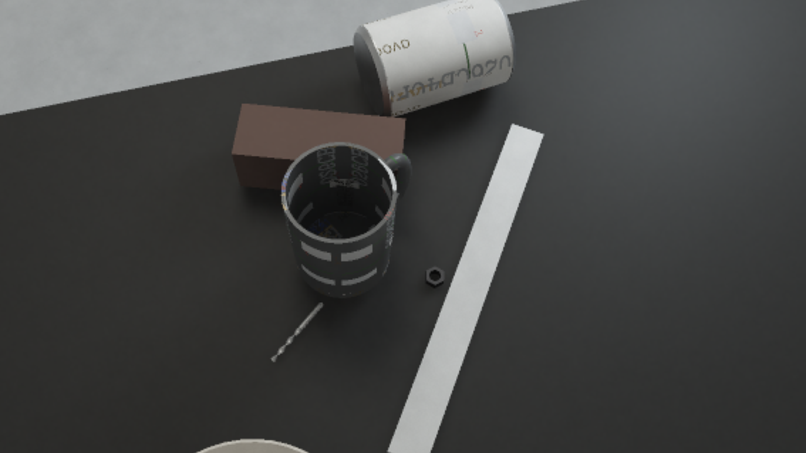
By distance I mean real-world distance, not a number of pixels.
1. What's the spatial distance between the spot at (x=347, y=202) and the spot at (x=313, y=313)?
85 millimeters.
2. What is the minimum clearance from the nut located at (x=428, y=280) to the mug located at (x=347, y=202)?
28 millimeters.
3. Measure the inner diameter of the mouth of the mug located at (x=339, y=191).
68 millimeters.
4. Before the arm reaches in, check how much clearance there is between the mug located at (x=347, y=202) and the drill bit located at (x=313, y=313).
7 millimeters.
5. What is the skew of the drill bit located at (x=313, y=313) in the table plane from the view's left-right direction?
53°.
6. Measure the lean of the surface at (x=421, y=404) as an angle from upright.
90°.
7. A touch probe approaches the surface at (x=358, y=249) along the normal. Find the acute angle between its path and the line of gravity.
90°.
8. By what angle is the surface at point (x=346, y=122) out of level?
0°.
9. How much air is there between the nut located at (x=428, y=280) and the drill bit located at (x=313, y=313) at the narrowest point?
75 millimeters.
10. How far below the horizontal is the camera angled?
63°.
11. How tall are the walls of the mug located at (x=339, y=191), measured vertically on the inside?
91 millimeters.
